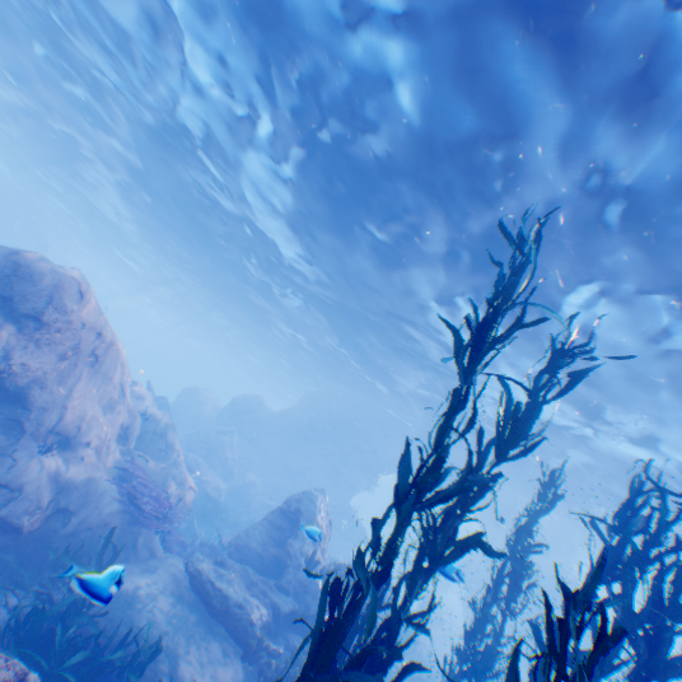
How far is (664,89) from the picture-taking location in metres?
7.03

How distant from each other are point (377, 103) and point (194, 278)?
2479 cm

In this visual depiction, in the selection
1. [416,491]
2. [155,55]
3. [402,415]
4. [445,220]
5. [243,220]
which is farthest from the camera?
[402,415]

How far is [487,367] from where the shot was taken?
692 inches

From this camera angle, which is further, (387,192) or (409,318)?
(409,318)

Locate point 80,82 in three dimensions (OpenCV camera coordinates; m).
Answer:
(-10.95, -10.85, 17.07)

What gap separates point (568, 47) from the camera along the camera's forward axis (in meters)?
7.27

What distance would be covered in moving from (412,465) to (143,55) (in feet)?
93.8

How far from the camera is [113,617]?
761 centimetres

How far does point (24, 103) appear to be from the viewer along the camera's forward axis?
2223 centimetres

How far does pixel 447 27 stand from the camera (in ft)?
26.3

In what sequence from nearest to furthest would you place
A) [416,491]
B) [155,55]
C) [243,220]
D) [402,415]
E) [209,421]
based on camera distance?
[416,491], [155,55], [243,220], [402,415], [209,421]

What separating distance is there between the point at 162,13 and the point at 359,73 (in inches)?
255

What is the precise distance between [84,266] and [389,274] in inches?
2330

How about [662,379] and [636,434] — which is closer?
[662,379]

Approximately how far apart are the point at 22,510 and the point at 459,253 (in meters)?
13.0

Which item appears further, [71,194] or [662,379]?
[71,194]

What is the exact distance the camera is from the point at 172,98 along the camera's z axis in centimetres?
1453

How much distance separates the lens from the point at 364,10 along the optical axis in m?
8.59

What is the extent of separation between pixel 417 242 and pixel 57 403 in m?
11.3

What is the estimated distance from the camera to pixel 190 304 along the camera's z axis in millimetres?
40183

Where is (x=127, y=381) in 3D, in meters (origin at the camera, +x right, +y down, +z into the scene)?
(-7.40, 1.40, 13.80)

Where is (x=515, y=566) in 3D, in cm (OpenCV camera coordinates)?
(346, 449, 807)
